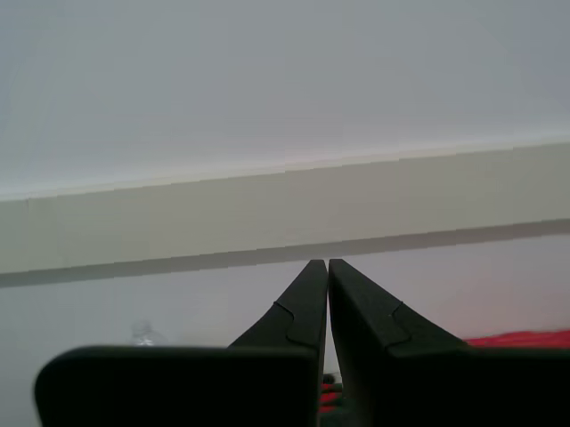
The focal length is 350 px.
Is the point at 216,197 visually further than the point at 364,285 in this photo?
Yes

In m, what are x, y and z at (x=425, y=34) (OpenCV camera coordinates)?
(0.131, -0.179, 0.342)

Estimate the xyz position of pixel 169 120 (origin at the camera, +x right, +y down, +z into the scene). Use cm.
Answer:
(-13.3, -10.1, 37.1)

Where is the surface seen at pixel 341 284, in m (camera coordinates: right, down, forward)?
(0.012, 0.017, 0.084)

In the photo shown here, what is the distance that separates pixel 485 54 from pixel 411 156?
124 mm

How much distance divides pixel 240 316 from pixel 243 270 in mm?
66

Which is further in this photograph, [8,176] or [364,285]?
[8,176]

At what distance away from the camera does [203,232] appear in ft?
1.314

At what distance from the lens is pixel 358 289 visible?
8.0 cm

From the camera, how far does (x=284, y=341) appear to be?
0.187 feet

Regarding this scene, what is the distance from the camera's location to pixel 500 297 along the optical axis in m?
0.422

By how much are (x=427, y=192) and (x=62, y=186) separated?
1.352 ft

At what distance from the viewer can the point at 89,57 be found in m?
0.349

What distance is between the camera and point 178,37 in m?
0.343

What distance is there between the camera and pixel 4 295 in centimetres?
42.3

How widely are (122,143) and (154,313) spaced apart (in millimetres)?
211

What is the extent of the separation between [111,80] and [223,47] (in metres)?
0.123

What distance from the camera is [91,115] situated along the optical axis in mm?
369

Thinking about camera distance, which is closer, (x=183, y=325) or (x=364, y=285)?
(x=364, y=285)

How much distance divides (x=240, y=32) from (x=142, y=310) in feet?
1.124

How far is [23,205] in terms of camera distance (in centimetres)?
39.0
